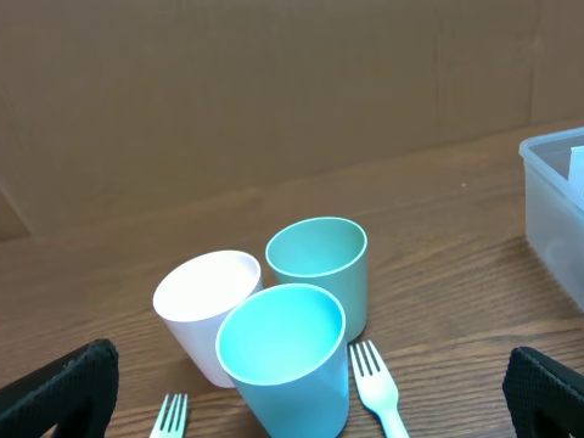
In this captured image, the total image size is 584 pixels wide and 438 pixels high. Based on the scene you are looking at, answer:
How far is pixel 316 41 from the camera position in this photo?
1.715ft

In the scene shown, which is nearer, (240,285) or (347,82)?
(240,285)

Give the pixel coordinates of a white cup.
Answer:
[207, 313]

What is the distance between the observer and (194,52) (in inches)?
20.56

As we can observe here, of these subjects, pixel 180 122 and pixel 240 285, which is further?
pixel 180 122

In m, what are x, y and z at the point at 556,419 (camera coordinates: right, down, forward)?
(0.052, 0.039, 0.074)

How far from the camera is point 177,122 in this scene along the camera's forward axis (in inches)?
22.27

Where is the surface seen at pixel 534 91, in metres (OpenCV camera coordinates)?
(0.364, -0.191, 0.568)

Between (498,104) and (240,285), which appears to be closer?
(240,285)

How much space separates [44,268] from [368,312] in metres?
0.443

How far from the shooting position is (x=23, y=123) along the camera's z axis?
55.8cm

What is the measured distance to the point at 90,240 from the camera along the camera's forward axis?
1.915ft

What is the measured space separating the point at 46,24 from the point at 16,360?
0.391 meters

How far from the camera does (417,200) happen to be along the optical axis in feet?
1.570

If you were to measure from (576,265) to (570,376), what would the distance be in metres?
0.257

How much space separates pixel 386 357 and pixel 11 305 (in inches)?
17.22

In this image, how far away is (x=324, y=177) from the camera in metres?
0.597

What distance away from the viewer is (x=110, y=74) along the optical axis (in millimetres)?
531
